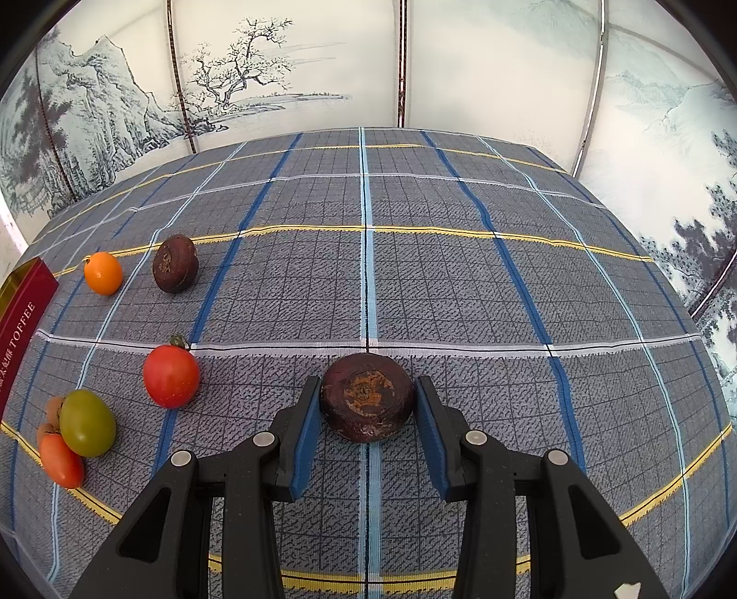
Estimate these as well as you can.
depth gap pixel (401,111) vs the plaid tablecloth located at (460,286)	0.304 metres
farther from viewpoint pixel (465,286) vs pixel (131,248)	pixel (131,248)
relative depth pixel (533,167) wrt pixel (361,313)	0.174 metres
closer to viewer pixel (276,407) vs pixel (586,316)	pixel (276,407)
